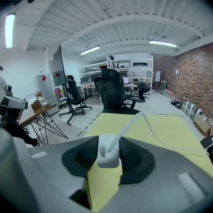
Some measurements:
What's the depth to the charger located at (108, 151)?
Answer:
0.08 metres
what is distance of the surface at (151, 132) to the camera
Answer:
0.26 metres
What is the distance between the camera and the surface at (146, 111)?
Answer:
1.75 metres
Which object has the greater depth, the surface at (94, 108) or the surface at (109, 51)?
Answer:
The surface at (109, 51)
